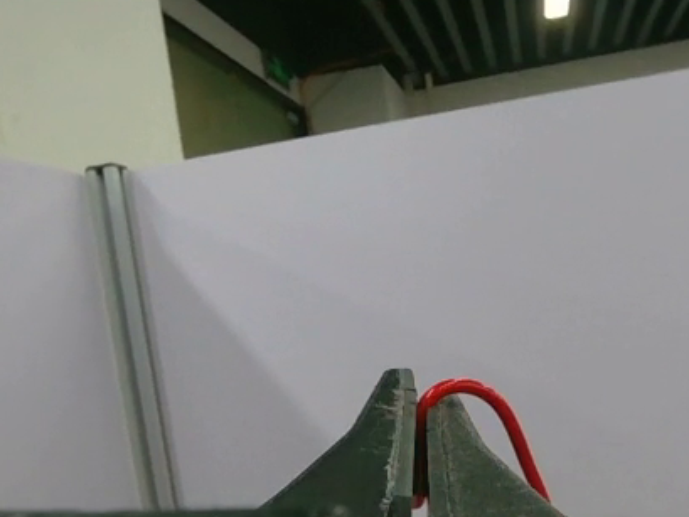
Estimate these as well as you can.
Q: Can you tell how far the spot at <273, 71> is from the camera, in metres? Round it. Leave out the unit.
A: 4.16
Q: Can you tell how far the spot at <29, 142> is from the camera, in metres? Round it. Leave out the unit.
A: 1.47
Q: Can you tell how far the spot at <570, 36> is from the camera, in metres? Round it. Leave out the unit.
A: 3.97
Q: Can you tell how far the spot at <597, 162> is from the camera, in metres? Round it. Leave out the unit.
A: 0.65
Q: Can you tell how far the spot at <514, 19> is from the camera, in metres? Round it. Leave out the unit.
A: 3.77
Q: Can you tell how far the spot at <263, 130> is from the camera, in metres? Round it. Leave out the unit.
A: 4.05
